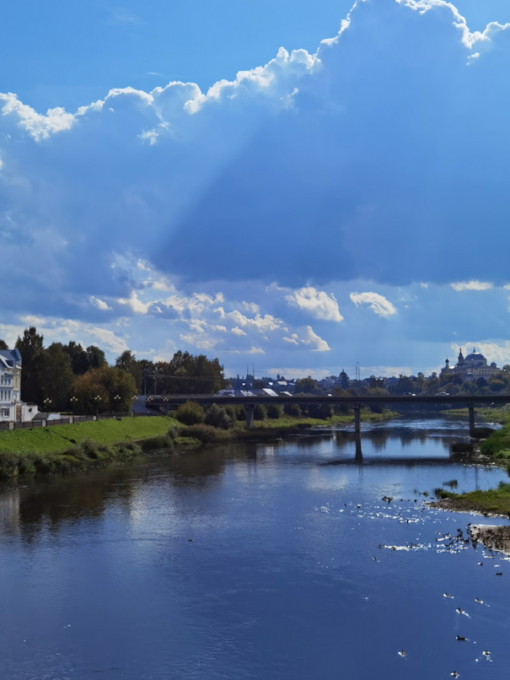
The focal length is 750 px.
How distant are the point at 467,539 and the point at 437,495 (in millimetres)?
21628

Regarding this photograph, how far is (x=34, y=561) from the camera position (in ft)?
156

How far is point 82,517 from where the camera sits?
208 feet

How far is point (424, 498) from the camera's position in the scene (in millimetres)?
74394

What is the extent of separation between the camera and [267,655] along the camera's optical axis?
32405 mm

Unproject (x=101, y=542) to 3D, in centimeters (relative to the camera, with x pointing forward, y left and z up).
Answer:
(5364, 1090, -1441)

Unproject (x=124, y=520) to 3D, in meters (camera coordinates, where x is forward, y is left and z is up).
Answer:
(62.49, 10.82, -14.91)

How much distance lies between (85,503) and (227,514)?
1442 cm

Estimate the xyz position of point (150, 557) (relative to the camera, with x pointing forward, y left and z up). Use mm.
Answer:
(49224, 6807, -14104)

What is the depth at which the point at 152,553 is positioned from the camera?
5016 centimetres

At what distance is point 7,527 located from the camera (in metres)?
58.5

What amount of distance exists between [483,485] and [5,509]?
4810cm

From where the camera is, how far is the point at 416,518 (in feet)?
207

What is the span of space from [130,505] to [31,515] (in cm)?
954

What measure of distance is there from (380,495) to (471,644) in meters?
43.7

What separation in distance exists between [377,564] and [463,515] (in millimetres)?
18705

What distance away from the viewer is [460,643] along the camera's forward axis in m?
33.8

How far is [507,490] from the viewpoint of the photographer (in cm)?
7246
